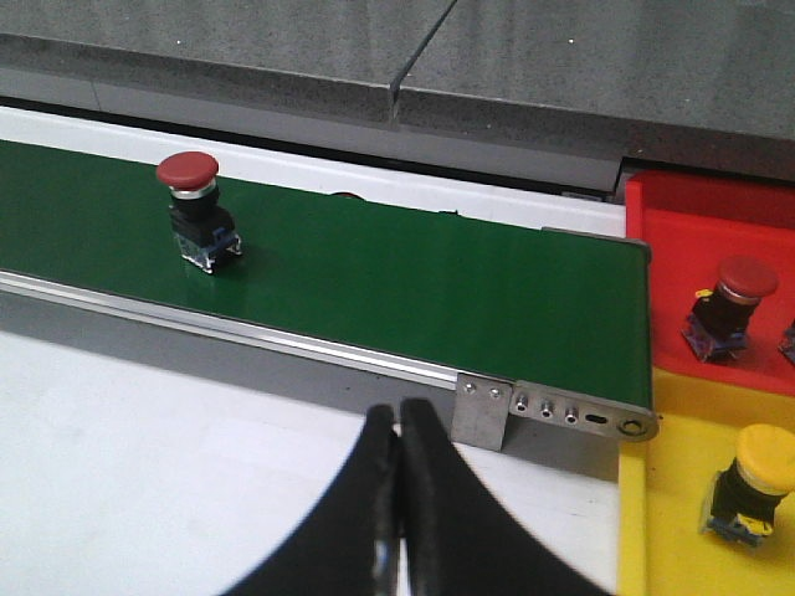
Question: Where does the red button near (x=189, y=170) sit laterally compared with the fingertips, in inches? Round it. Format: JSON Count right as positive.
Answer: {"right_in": -5}

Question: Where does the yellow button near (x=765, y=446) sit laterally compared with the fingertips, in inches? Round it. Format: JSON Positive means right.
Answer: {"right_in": 7}

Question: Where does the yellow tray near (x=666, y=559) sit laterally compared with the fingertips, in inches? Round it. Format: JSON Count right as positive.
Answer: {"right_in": 6}

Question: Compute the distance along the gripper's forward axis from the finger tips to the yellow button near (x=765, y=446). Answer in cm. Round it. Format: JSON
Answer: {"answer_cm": 17}

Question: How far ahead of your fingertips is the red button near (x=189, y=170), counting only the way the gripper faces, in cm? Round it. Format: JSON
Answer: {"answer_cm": 29}

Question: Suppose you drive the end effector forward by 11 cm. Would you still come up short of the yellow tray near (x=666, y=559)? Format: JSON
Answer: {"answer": true}

